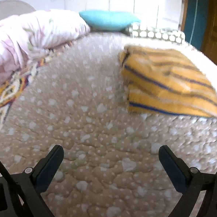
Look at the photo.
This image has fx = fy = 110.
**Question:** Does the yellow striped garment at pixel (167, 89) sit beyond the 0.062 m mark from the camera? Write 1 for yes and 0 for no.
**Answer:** 1

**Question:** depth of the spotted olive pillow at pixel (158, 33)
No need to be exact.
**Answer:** 0.57 m

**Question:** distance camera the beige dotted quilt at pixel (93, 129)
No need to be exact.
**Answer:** 0.15 m

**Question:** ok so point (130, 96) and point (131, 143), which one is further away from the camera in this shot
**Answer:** point (130, 96)

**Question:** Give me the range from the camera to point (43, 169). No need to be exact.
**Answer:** 0.06 m

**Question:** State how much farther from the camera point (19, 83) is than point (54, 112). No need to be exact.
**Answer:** 0.08 m

